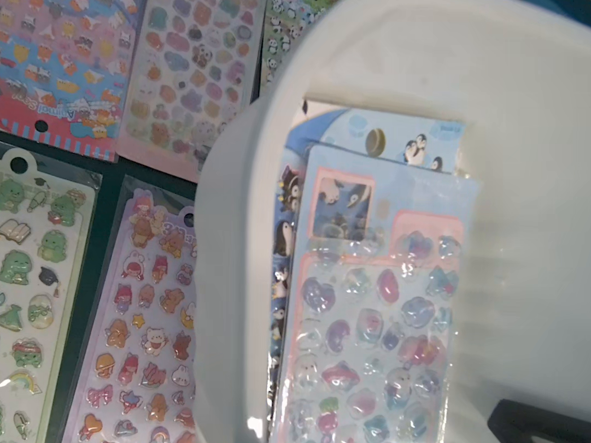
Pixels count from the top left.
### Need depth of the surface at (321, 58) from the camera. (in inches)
Around 3.0 in.

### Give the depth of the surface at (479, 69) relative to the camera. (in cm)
About 13.2 cm from the camera.

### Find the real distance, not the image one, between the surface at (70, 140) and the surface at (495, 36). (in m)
I'd say 0.224 m.

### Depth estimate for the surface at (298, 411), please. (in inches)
It's 5.2 in away.

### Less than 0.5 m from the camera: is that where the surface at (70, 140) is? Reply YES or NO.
YES

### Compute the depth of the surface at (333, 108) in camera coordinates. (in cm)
13.4 cm from the camera.

